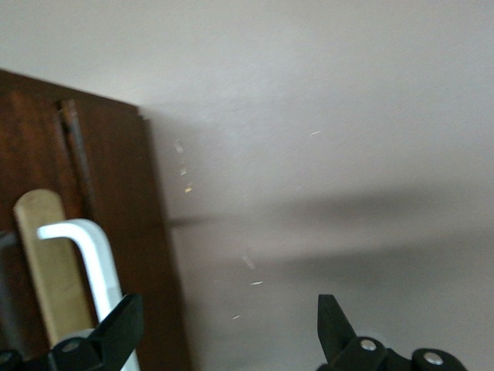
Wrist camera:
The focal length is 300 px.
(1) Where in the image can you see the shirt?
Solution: not in the image
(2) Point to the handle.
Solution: (93,255)
